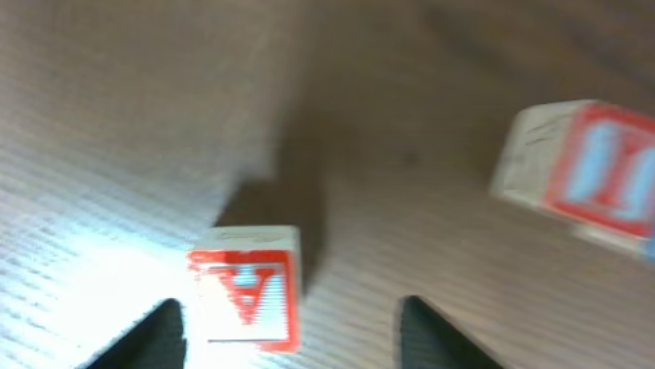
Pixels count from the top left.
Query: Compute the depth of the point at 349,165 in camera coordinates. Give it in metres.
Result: about 0.147 metres
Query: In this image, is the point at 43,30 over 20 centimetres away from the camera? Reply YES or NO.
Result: NO
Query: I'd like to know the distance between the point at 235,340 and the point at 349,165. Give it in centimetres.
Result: about 6.5 centimetres
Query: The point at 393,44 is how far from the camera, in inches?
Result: about 5.6 inches
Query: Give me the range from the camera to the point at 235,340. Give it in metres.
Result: about 0.122 metres
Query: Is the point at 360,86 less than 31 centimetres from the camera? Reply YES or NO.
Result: YES
